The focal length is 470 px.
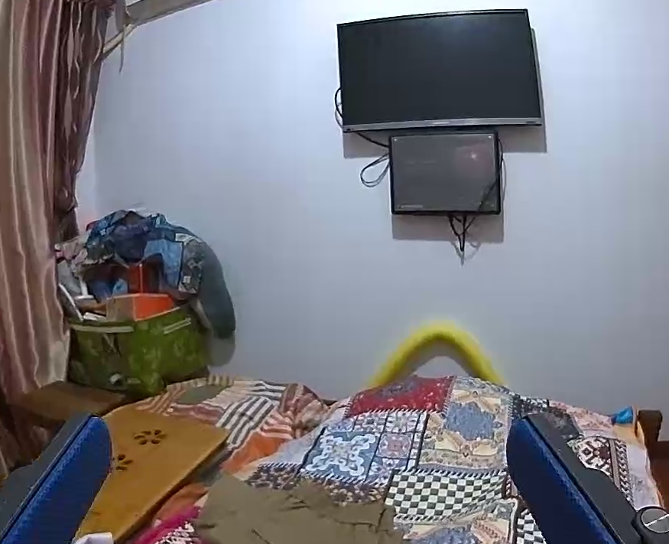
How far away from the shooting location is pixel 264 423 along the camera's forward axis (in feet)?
3.963

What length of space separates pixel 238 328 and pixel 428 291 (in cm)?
85.2

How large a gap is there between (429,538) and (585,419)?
48.4 centimetres

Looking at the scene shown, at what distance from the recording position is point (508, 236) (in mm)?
1659

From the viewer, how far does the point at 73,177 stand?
207.1 cm

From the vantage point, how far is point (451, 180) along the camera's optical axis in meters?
1.630

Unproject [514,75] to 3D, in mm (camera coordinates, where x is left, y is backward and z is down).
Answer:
(-660, -1515, -713)

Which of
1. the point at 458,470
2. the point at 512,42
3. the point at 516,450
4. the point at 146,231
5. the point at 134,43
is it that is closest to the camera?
the point at 516,450

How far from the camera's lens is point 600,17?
1419 mm

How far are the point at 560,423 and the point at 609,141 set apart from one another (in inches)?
45.58

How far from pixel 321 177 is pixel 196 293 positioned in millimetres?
703

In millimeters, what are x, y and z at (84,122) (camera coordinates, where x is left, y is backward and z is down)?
(1281, -2104, -793)

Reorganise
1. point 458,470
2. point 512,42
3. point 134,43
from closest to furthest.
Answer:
point 458,470, point 512,42, point 134,43

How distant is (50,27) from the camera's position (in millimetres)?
1832

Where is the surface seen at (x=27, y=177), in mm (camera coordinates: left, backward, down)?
(1317, -1690, -422)

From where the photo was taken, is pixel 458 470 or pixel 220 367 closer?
pixel 458 470

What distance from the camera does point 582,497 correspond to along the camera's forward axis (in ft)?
0.289

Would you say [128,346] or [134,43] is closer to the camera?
[128,346]

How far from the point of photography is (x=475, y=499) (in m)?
0.693

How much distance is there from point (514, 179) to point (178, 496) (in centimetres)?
148.7

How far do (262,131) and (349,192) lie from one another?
0.466 meters

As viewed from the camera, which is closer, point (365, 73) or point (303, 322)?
point (365, 73)

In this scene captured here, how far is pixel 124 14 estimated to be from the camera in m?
2.101
